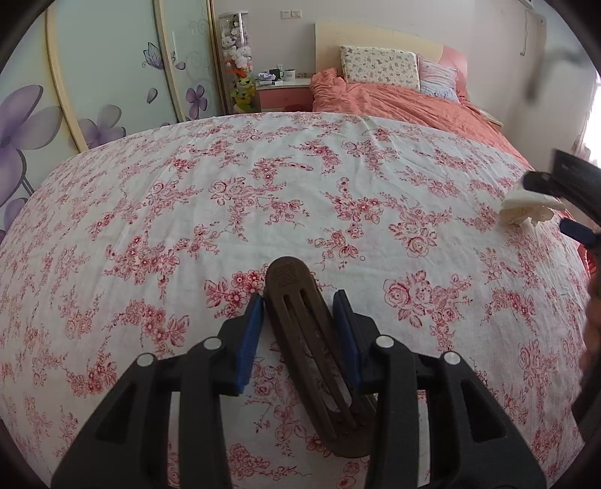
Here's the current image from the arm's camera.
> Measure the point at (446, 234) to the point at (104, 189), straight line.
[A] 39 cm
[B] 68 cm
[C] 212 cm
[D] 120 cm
[A]
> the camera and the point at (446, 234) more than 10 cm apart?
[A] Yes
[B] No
[A]
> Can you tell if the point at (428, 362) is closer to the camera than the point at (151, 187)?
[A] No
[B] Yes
[B]
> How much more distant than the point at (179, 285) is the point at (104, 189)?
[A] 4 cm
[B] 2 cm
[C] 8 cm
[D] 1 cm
[C]
